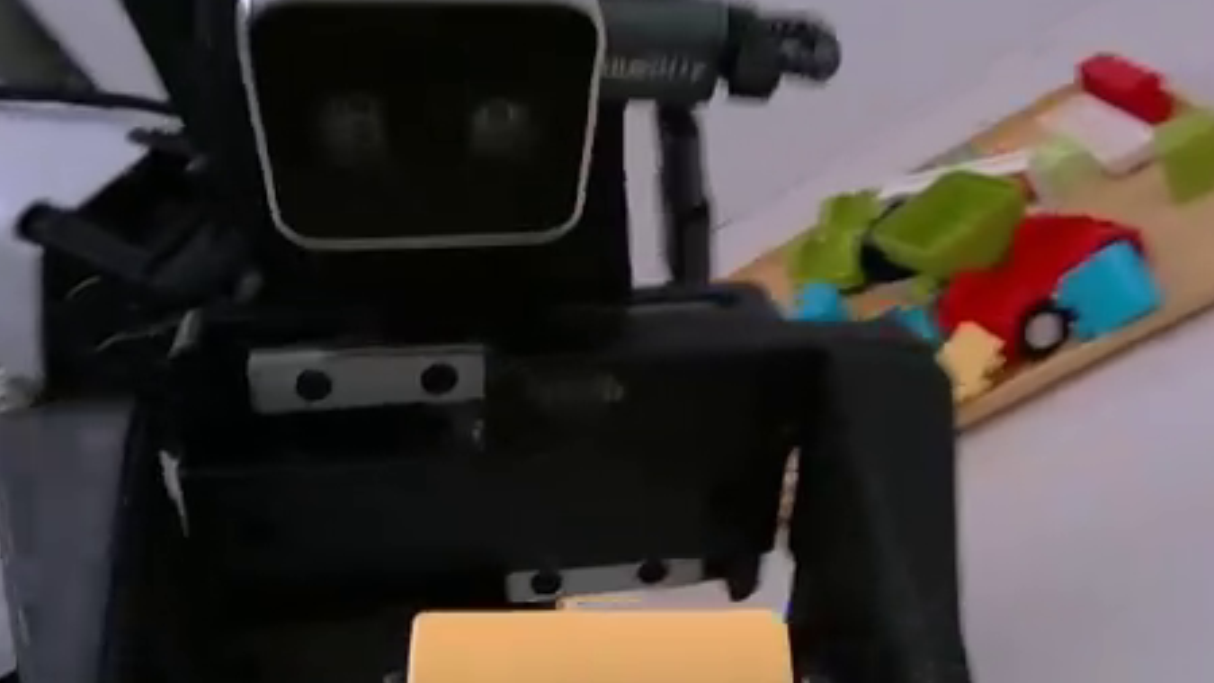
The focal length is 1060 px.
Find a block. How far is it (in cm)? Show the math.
Pixel: (1112, 290)
Edge pixels: (1089, 259), (1125, 326)
Size in the image = √((1125 - 1089)² + (326 - 259)²) = 76 px
Physical size ≈ 3.4 cm
Depth = focal length · physical size / size in the image = 1060 · 3.4 / 76 = 47.4 cm
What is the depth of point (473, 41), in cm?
12.0
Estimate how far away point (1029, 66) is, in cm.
77.8
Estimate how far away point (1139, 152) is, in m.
0.579
